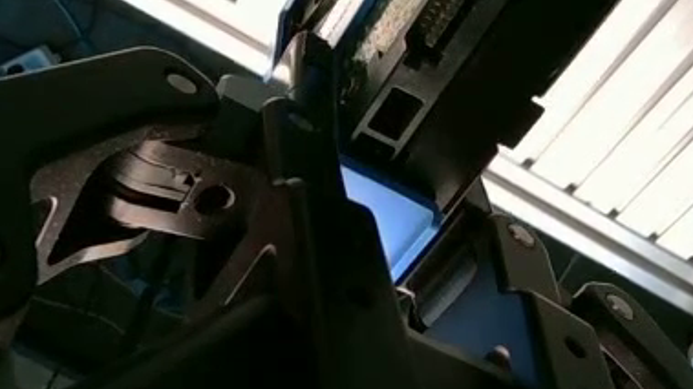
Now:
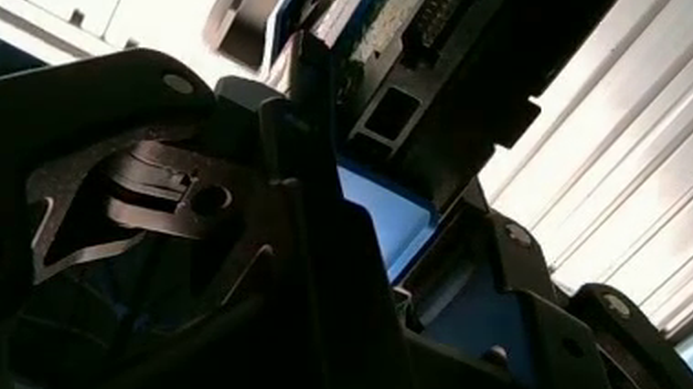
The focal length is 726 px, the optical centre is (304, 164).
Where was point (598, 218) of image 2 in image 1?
[669, 154]
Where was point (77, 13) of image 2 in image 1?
out of view
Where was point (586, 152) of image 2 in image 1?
[659, 80]
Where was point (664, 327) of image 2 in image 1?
out of view
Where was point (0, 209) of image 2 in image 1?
on the gripper
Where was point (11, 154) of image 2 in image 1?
on the gripper
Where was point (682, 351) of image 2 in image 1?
out of view
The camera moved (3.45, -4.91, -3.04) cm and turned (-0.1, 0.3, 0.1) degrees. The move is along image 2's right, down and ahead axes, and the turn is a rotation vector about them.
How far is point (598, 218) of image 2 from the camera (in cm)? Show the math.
Match in image 1: (669, 154)
Lens distortion: small
Corrected for the turn = (669, 154) rotated by (0.1, -0.3, -0.1) degrees = (664, 152)
Shift in x = 664 - 598 = 66 px
Pixels from centre = 664 - 304 = 360 px
Depth = (focal length * move right - pixels from centre * move ahead) / shift = (726 * 3.45 - 360 * (-3.04)) / 66 = (2504.7 - (-1094.4)) / 66 = 3599.1 / 66 = 54.5 cm
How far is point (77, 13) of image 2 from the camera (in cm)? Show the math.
Match in image 1: out of view, so can't triangulate
Depth by eye ≈ 48.8 cm
